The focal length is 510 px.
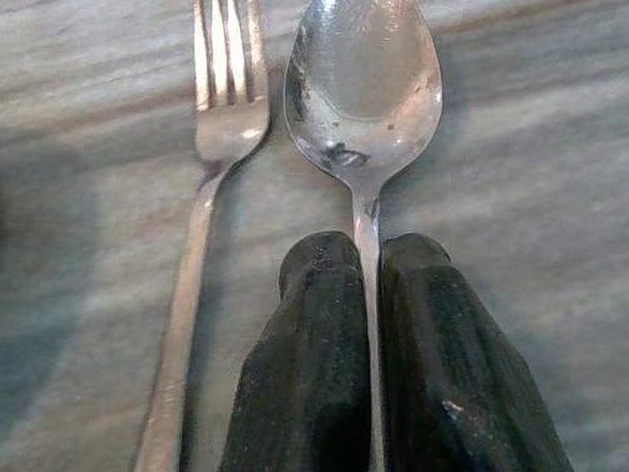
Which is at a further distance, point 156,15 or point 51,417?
point 156,15

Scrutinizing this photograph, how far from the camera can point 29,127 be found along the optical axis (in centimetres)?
15.3

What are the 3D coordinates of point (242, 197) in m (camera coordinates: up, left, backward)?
(0.009, 0.017, -0.117)

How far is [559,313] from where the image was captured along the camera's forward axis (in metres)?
0.086

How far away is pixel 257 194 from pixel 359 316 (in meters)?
0.049

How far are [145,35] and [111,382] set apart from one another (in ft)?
0.403

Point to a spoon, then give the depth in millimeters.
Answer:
(361, 61), 119 millimeters

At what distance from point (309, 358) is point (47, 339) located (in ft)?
0.224

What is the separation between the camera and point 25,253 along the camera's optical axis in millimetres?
121

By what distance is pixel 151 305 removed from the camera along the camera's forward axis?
0.104m

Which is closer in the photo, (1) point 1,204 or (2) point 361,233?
(2) point 361,233

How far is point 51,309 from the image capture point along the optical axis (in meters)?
0.110

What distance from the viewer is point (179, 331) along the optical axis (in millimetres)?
99

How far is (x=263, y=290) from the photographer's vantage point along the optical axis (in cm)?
10.0

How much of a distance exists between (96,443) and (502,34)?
0.133 m

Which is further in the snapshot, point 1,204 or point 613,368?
point 1,204

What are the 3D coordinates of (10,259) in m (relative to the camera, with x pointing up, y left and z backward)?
(-0.006, 0.072, -0.122)

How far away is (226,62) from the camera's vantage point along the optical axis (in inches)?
5.92
